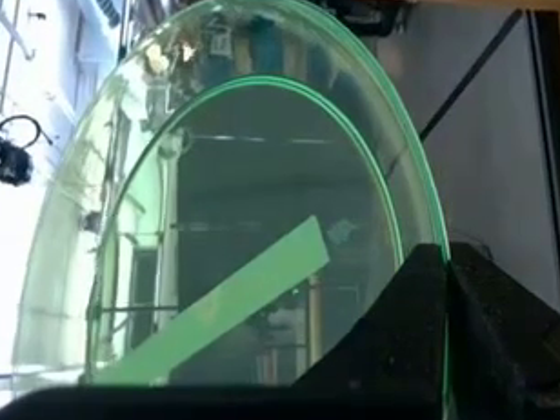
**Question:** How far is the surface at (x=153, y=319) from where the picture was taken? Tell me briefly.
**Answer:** 15.0cm, roughly.

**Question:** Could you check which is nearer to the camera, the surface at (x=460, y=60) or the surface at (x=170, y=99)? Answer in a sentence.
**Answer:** The surface at (x=170, y=99) is in front.

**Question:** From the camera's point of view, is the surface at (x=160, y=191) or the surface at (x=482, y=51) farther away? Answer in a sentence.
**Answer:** The surface at (x=482, y=51) sits farther back.

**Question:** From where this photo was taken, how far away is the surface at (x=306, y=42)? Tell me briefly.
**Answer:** About 13.5cm.

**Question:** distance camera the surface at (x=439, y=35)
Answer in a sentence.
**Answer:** I'd estimate 362.0cm.

